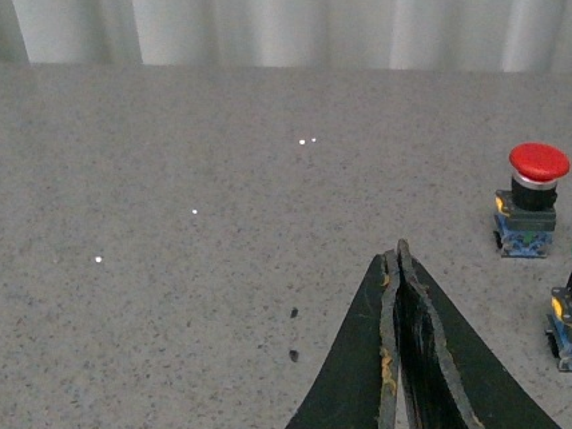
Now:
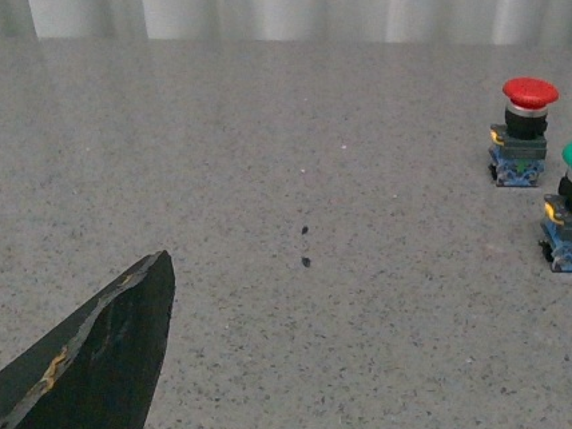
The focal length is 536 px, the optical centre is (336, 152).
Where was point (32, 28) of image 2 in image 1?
[24, 52]
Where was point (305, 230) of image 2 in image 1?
[294, 313]
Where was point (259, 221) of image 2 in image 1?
[246, 300]
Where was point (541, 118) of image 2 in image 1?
[551, 190]
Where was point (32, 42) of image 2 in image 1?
[24, 68]
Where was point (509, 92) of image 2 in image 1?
[517, 163]
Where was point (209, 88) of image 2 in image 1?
[202, 127]
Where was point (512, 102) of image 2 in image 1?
[519, 173]
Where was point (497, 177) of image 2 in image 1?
[502, 246]
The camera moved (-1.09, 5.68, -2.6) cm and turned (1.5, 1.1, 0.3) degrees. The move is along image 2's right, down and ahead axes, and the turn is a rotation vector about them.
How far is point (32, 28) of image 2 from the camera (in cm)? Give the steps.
Match in image 1: (24, 52)
Lens distortion: small
Corrected for the turn = (24, 52) rotated by (-1.5, -1.1, -0.3) degrees = (11, 67)
Parallax in y = 67 - 28 = 39 px
Pixels from centre = 67 - 152 = -85 px
Depth = (focal length * move down - pixels from centre * move ahead) / parallax = (536 * 5.68 - (-85) * (-2.6)) / 39 = (3044.48 - 221) / 39 = 2823.48 / 39 = 72.4 cm
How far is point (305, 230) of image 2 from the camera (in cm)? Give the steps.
Match in image 1: (294, 313)
Lens distortion: small
Corrected for the turn = (294, 313) rotated by (-1.5, -1.1, -0.3) degrees = (284, 329)
Parallax in y = 329 - 230 = 99 px
Pixels from centre = 329 - 152 = 177 px
Depth = (focal length * move down - pixels from centre * move ahead) / parallax = (536 * 5.68 - 177 * (-2.6)) / 99 = (3044.48 - (-460.2)) / 99 = 3504.68 / 99 = 35.4 cm
